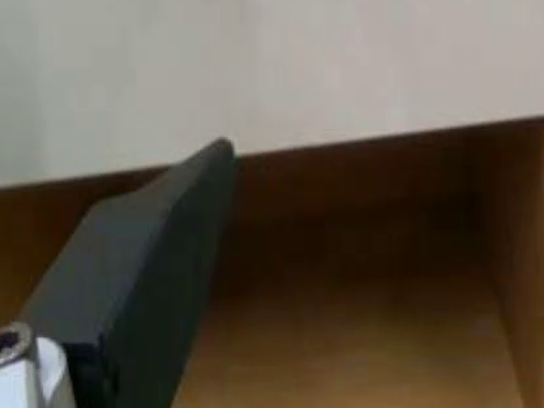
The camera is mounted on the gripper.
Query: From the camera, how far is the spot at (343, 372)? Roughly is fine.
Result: The camera sees the spot at (343, 372) at a depth of 548 mm.
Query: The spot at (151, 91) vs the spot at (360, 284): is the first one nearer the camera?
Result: yes
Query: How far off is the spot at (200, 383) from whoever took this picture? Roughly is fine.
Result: The camera depth at the spot at (200, 383) is 572 mm.
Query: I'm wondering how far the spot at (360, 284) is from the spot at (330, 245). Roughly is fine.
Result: The vector from the spot at (330, 245) to the spot at (360, 284) has a length of 65 mm.
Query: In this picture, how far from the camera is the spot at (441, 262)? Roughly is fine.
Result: The distance between the lens and the spot at (441, 262) is 613 mm.
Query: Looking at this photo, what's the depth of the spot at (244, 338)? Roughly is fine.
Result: The spot at (244, 338) sits 602 mm from the camera.
